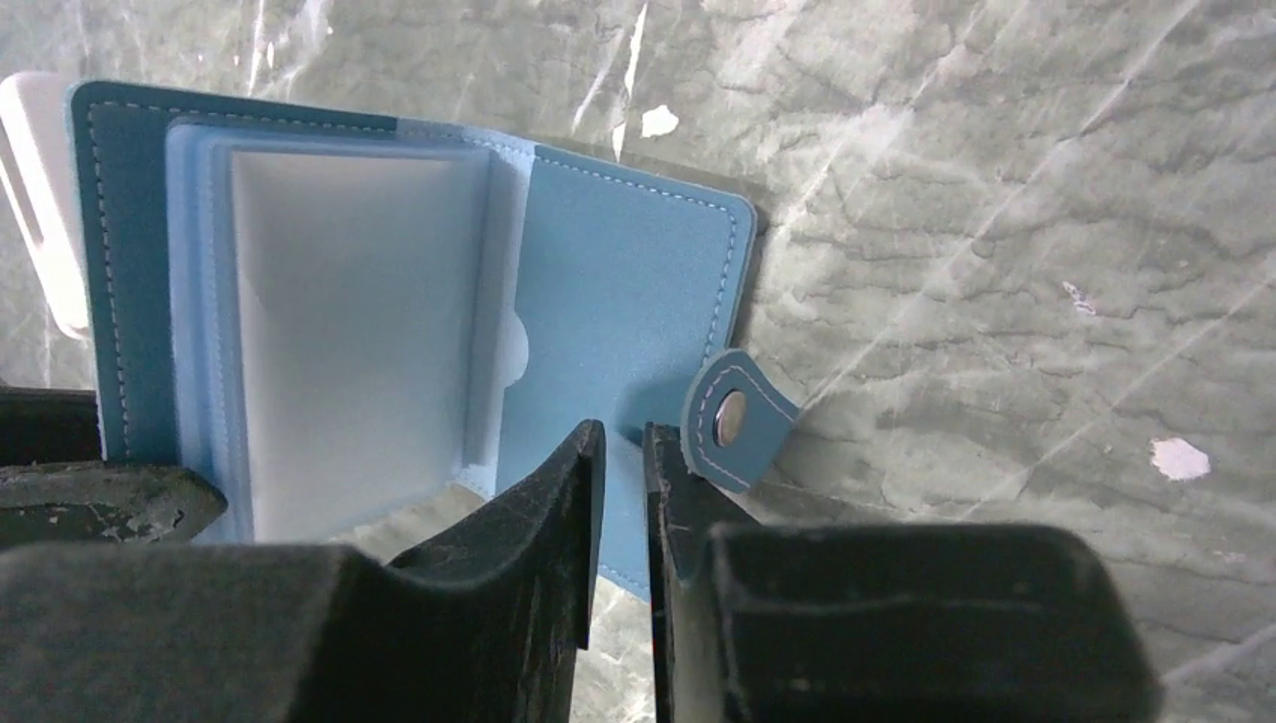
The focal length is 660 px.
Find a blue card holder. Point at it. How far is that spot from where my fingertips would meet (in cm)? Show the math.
Where the fingertips would meet: pixel (624, 440), depth ≈ 14.9 cm
Blue card holder: pixel (574, 256), depth ≈ 15.7 cm
Ahead = object depth − fingertip depth = 15.7 − 14.9 = 0.8 cm
Right of the fingertips ≈ -1.2 cm
Down from the fingertips ≈ -4.3 cm
Distance = √(ahead² + right² + down²) = √(0.8² + (-1.2)² + (-4.3)²) = 4.5 cm
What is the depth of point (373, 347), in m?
0.153
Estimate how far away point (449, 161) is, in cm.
15.4
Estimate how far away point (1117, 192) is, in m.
0.101
